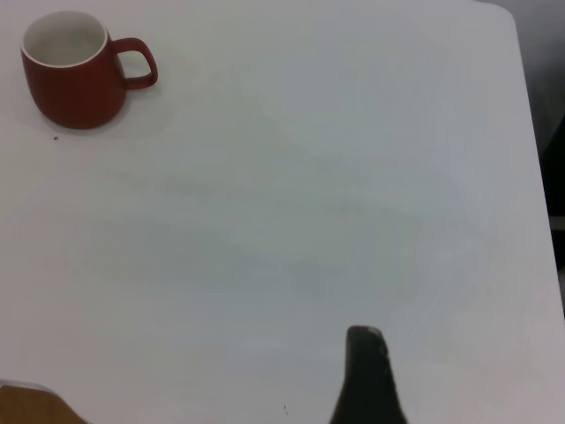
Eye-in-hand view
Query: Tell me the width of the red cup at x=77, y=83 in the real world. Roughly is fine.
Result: 10cm
